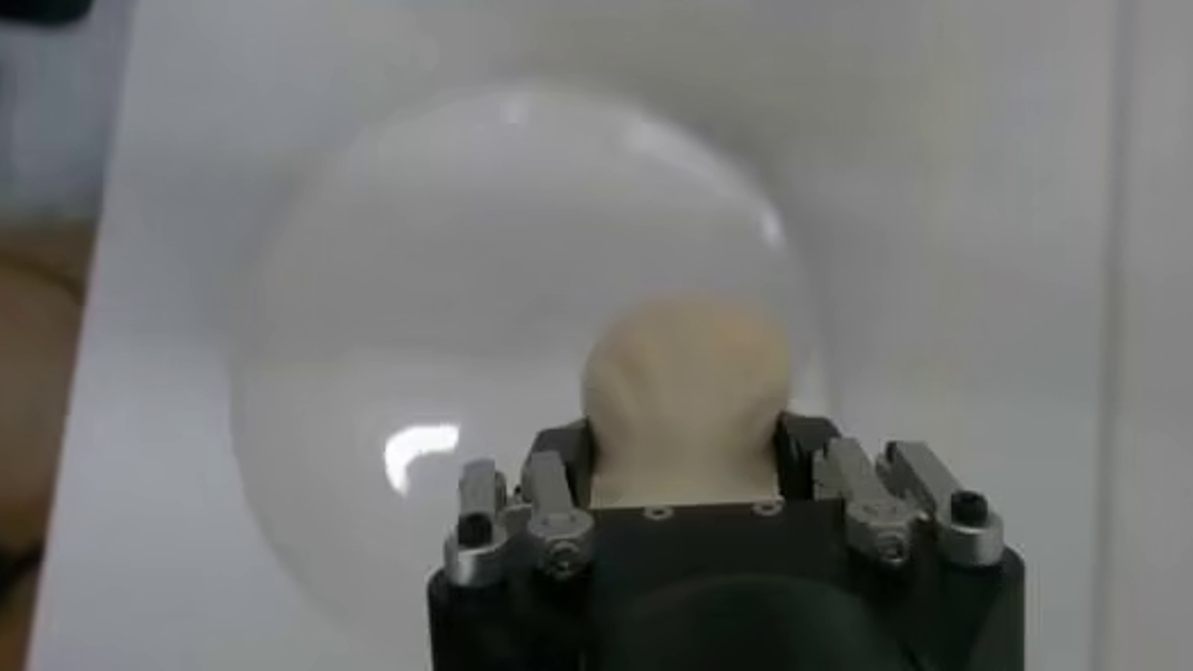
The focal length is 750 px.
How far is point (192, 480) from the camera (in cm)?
37.9
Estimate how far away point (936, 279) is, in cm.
47.1
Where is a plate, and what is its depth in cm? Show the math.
Position in the image: (368, 336)
Edge pixels: (247, 496), (719, 156)
Apparent size = √((719 - 247)² + (496 - 156)²) = 582 px
Real size ≈ 30.8 cm
Distance = focal length × real size / apparent size = 750 × 30.8 / 582 = 39.7 cm
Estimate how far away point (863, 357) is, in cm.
45.8
